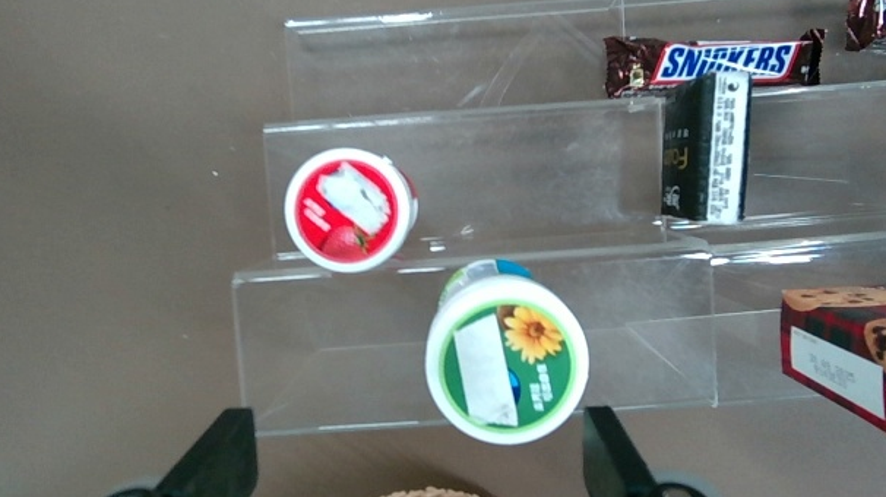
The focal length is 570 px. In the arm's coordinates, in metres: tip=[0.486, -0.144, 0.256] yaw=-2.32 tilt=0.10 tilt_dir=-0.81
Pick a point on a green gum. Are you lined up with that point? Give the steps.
Green gum: at (509, 358)
Spot straight below the gripper: (427, 379)
Error right in the image ≈ 0.026 m
Error up in the image ≈ 0.007 m
Image right, in the arm's axes = (cos(yaw), sin(yaw)) = (cos(-2.32), sin(-2.32)) = (-0.681, -0.732)
Image up, in the arm's axes = (-sin(yaw), cos(yaw)) = (0.732, -0.681)
Move = error right × image right + error up × image up = 0.026 × (-0.681, -0.732) + 0.007 × (0.732, -0.681) = (-0.013, -0.024) m
Goal = tip + move = (0.486, -0.144) + (-0.013, -0.024) = (0.473, -0.168) m
Distance to move = √((-0.013)² + (-0.024)²) = 0.027 m
Lined up (within 0.02 m)? 0.027 ≥ 0.02, so no
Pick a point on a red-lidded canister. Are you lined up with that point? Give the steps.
Red-lidded canister: at (350, 205)
Spot straight below the gripper: (427, 379)
Error right in the image ≈ -0.036 m
Error up in the image ≈ 0.058 m
Image right, in the arm's axes = (cos(yaw), sin(yaw)) = (cos(-2.32), sin(-2.32)) = (-0.681, -0.732)
Image up, in the arm's axes = (-sin(yaw), cos(yaw)) = (0.732, -0.681)
Move = error right × image right + error up × image up = -0.036 × (-0.681, -0.732) + 0.058 × (0.732, -0.681) = (0.067, -0.013) m
Goal = tip + move = (0.486, -0.144) + (0.067, -0.013) = (0.553, -0.157) m
Distance to move = √(0.067² + (-0.013)²) = 0.068 m
Lined up (within 0.02 m)? 0.068 ≥ 0.02, so no
